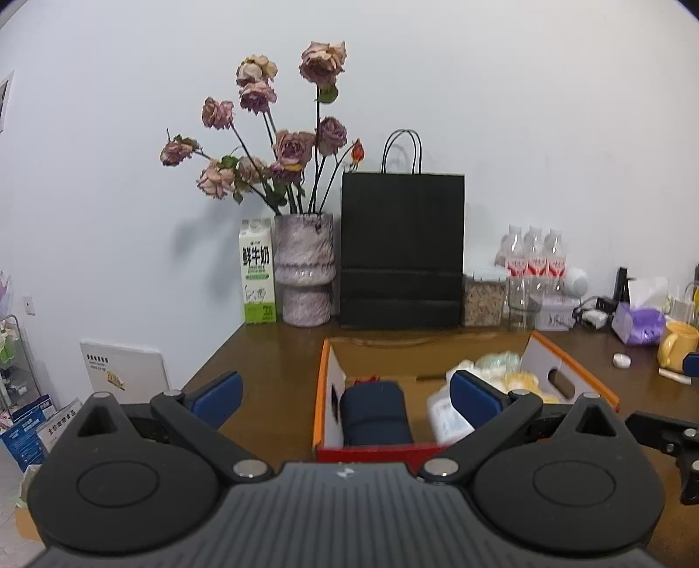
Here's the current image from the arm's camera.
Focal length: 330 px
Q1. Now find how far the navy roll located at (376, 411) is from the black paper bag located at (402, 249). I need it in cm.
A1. 39.7

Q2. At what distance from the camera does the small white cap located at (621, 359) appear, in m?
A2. 0.454

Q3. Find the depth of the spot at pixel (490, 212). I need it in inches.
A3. 28.4

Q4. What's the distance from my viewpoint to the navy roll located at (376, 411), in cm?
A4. 33.3

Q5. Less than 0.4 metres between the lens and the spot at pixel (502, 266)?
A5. no

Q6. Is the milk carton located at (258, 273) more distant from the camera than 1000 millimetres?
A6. no

